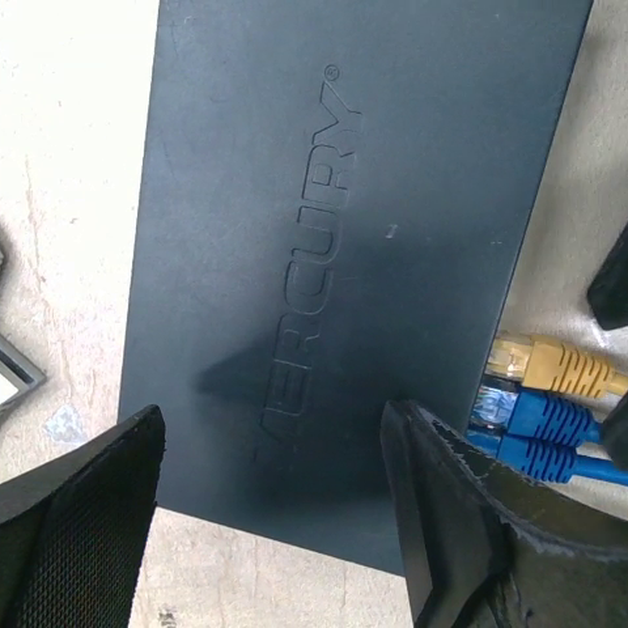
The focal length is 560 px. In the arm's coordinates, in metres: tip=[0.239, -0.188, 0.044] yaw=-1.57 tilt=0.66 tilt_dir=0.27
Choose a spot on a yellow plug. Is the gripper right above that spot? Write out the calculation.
Yellow plug: pixel (556, 366)
Spot straight below the gripper: (288, 404)
Offset right in the image ≈ 0.070 m
Offset up in the image ≈ 0.012 m
Image right, in the arm's axes = (cos(yaw), sin(yaw)) = (cos(-1.57), sin(-1.57)) = (0.001, -1.000)
Image up, in the arm's axes = (-sin(yaw), cos(yaw)) = (1.000, 0.001)
Move = offset right * image right + offset up * image up = 0.070 * (0.001, -1.000) + 0.012 * (1.000, 0.001) = (0.012, -0.070) m
New position = tip + move = (0.239, -0.188) + (0.012, -0.070) = (0.251, -0.258) m
Distance to move = sqrt(0.012^2 + (-0.070)^2) = 0.071 m
Lined up (within 0.02 m)? 0.071 >= 0.02, so no
